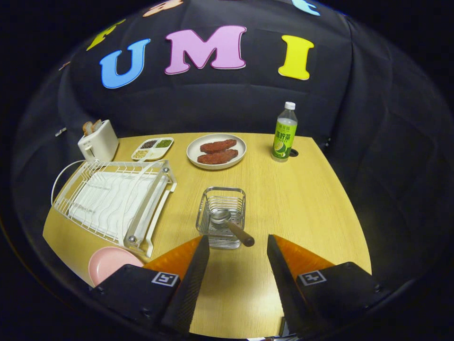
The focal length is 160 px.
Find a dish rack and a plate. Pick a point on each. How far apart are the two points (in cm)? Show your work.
Dish rack: pixel (111, 198), depth ≈ 34.3 cm
Plate: pixel (193, 153), depth ≈ 50.8 cm
Gap in the image plane ≈ 28.2 cm
Depth gap = 50.8 - 34.3 = 16.5 cm
Straight-line distance = sqrt(gap in the image plane^2 + depth gap^2) = sqrt(28.2^2 + 16.5^2) = 32.7 cm
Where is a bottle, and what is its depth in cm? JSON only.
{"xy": [286, 120], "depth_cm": 39.1}
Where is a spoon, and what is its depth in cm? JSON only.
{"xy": [221, 216], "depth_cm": 29.3}
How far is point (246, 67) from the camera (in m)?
0.50
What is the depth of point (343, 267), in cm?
6.2
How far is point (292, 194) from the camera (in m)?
0.38
